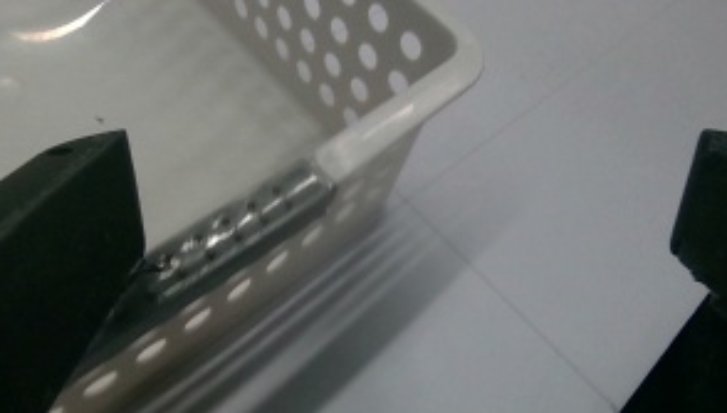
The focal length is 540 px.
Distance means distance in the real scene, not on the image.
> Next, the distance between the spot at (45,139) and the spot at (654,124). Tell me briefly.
Around 10.8 inches, point to point.
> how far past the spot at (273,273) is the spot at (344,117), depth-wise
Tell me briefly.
Estimated 1.4 inches.
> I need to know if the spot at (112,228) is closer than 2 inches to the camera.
no
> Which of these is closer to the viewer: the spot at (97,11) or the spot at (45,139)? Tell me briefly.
The spot at (45,139) is the nearer one.
